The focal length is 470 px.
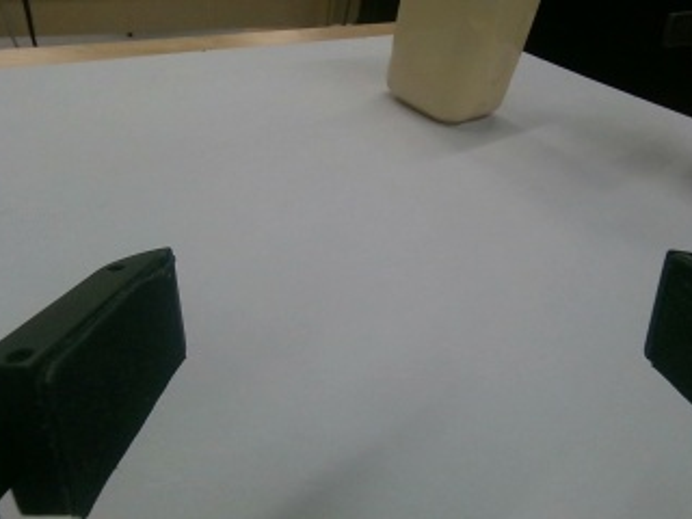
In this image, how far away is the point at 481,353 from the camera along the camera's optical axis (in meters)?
0.196

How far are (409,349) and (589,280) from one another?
0.120 meters

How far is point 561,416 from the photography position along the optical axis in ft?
0.585

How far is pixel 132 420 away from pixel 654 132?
0.507 m

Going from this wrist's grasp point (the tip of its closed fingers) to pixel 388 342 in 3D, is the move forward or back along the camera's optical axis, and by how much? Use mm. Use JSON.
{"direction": "forward", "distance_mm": 83}

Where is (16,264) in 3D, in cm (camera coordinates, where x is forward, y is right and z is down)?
(19.6, -13.4, 0.2)

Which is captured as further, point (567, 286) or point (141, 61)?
point (141, 61)

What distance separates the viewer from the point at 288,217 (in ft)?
0.817

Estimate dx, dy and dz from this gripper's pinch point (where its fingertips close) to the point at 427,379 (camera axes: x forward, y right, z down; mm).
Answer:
(72, 17, 45)

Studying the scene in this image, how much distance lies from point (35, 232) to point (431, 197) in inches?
8.07

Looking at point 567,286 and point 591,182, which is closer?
point 567,286

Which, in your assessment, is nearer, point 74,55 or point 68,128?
point 68,128

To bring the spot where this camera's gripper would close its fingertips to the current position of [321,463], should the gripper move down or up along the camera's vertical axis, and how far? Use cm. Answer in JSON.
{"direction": "down", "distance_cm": 6.4}

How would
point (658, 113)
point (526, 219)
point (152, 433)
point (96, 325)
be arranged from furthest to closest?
point (658, 113) > point (526, 219) > point (152, 433) > point (96, 325)

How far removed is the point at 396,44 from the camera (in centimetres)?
36.8

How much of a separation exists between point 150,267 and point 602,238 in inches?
10.78

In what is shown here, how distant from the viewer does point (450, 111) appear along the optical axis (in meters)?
0.362

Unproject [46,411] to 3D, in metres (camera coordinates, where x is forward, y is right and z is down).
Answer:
(0.056, -0.035, 0.018)

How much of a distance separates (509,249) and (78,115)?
10.75 inches

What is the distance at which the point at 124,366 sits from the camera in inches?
2.85

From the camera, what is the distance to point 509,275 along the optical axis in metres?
0.239

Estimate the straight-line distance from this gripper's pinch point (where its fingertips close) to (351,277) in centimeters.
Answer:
11.1

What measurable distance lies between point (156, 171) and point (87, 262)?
7.8 centimetres

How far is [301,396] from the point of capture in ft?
0.555

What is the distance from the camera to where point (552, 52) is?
77.2 cm

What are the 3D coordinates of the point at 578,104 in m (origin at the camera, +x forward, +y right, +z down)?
(0.460, 0.234, -0.155)

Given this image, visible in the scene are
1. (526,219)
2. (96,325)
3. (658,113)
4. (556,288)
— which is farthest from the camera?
(658,113)
